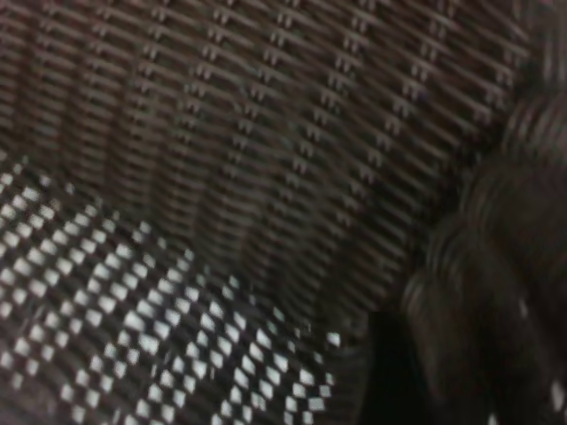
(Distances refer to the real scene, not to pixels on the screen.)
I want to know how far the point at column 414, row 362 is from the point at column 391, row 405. 14 millimeters
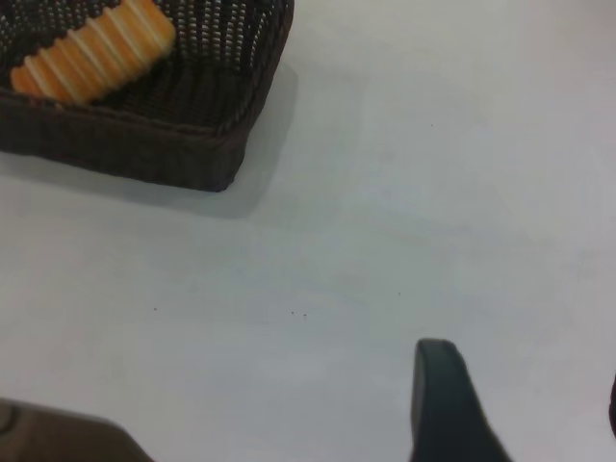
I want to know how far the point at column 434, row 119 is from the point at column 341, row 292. 211 millimeters
